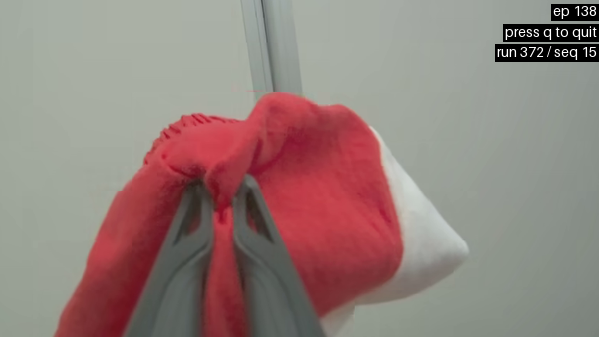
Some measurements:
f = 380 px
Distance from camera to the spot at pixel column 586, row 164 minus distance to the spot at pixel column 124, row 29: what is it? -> 32.1 centimeters
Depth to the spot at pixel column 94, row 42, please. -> 42.2 centimeters
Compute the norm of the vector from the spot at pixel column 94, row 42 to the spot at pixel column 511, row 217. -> 69.5 centimeters
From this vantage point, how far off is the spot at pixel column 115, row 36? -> 43.2 centimeters
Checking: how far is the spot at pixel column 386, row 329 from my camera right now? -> 62.2 centimeters
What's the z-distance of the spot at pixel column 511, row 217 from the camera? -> 69.9 centimeters
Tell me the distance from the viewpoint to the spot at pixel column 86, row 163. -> 42.0 centimeters
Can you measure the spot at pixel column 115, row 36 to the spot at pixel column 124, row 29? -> 1.4 centimeters
